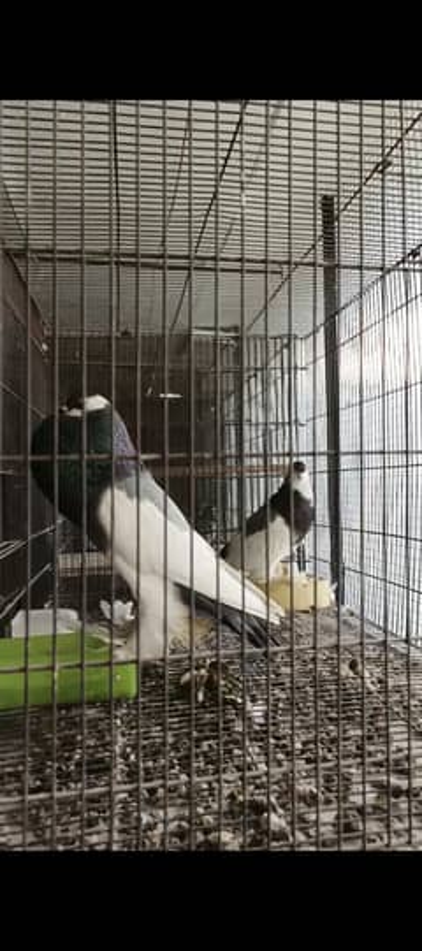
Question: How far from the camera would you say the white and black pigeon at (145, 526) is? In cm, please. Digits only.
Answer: 107.8

